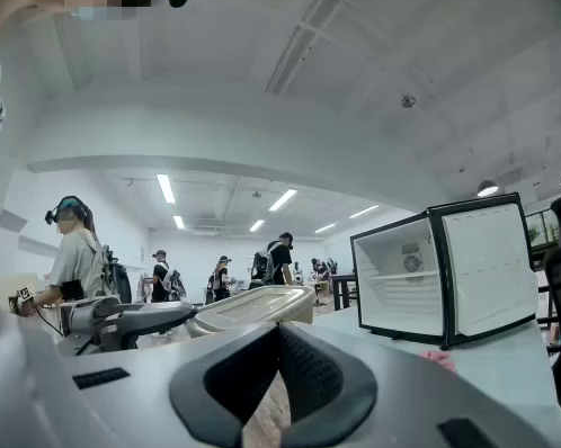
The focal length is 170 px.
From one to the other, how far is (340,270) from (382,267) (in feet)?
15.571

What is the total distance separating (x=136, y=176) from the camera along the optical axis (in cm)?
271.9

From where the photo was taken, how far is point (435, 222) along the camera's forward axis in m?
0.446

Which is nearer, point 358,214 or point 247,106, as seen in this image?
point 247,106

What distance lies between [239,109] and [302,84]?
3.181ft

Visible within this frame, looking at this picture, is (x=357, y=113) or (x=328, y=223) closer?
(x=357, y=113)

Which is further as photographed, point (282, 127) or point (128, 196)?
point (128, 196)

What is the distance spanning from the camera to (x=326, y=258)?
556.8 centimetres

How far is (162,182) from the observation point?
107.62 inches

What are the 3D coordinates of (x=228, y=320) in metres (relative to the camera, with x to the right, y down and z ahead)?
(-0.057, 0.104, 0.163)

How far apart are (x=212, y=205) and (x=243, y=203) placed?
83.7 centimetres

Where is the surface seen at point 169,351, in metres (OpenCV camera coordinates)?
(-0.050, 0.057, 0.056)

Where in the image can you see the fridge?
[443,276]

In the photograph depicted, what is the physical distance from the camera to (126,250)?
136.57 inches

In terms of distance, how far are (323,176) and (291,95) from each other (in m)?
1.305

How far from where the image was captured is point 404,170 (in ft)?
9.382

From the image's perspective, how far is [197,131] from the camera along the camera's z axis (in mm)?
1514

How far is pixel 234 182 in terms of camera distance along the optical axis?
3532 mm

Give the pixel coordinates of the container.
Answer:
(258, 307)
